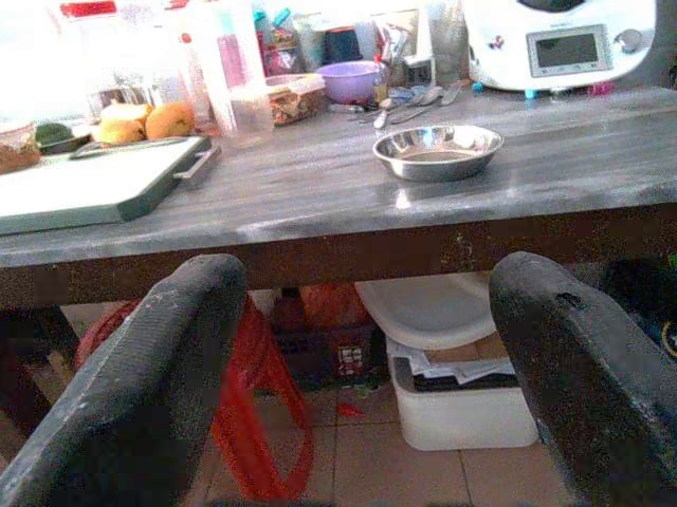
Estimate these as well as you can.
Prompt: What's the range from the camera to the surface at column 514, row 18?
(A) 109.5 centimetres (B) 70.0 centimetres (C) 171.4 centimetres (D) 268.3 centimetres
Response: (B) 70.0 centimetres

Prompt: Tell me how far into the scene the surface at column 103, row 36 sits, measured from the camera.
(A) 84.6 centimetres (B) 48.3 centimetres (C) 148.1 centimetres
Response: (A) 84.6 centimetres

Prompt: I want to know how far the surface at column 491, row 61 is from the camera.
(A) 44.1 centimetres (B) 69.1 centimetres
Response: (B) 69.1 centimetres

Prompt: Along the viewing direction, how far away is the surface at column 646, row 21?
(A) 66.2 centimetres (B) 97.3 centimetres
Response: (A) 66.2 centimetres

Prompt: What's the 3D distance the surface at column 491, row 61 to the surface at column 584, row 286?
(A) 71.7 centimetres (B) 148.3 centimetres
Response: (A) 71.7 centimetres

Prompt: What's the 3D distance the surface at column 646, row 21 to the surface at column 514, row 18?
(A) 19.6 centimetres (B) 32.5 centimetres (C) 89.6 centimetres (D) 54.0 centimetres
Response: (A) 19.6 centimetres

